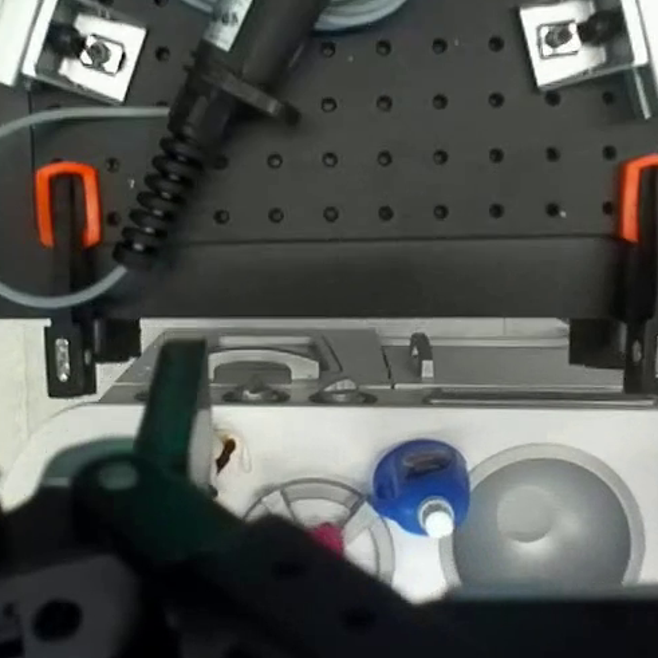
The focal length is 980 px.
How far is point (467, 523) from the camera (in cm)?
80.1
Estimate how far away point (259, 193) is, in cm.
47.1
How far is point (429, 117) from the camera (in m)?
0.466
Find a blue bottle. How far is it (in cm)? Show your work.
Pixel: (420, 496)
Edges: (374, 480), (469, 494)
Span in pixels = sqrt((469 - 374)^2 + (494 - 480)^2) = 96 px
Real span: about 7.8 cm
Distance = focal length * real span / span in pixels = 980 * 7.8 / 96 = 79.6 cm
